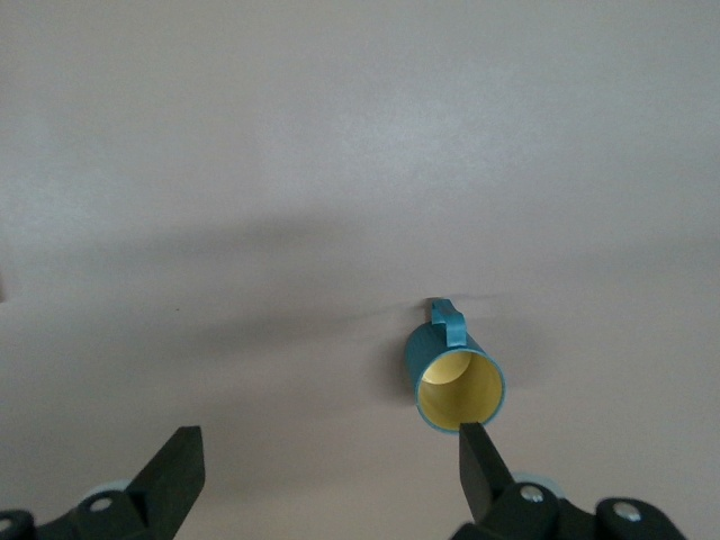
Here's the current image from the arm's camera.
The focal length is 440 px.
What's the horizontal offset of the cup at (456, 380) from the tool tip in this view in millimeters? Leave out the unit. Count left as positive. -116
What's the approach distance from the fingertips to the cup at (456, 380) in millimeters? Leave out the unit. 302
